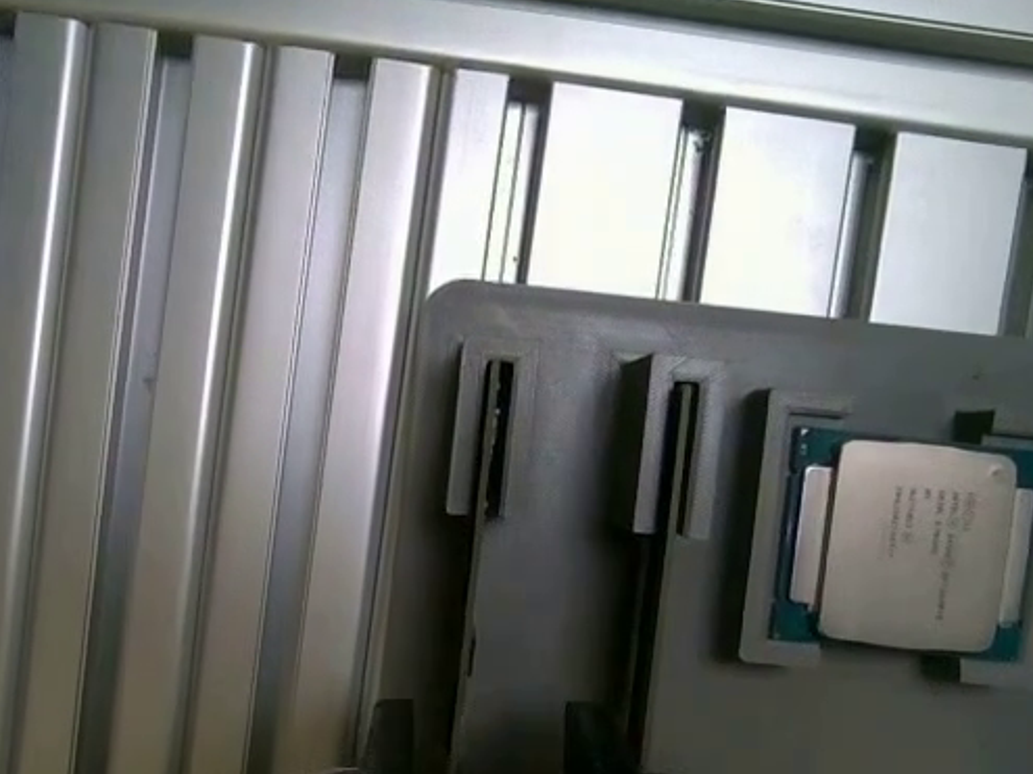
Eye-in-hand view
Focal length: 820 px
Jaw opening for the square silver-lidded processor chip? approximately 3.7 cm
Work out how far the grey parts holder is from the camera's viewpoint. approximately 18.1 cm
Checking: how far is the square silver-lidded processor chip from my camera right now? approximately 16.7 cm
